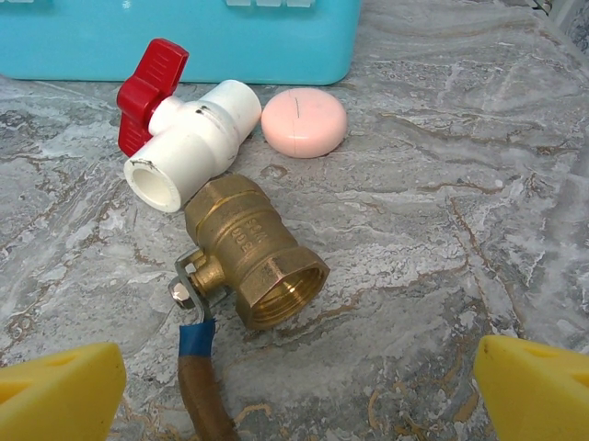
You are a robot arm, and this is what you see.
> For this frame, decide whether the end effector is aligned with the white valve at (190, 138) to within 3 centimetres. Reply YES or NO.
NO
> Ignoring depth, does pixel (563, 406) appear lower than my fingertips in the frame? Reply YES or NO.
YES
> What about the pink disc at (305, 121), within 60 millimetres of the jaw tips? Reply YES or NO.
NO
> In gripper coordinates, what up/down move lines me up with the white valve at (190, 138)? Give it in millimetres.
up: 36 millimetres
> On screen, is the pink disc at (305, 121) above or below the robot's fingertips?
above
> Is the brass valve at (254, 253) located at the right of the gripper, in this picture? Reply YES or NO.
NO
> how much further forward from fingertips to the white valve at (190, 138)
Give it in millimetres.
96 millimetres
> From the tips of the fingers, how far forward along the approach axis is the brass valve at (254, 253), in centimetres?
4.4 centimetres
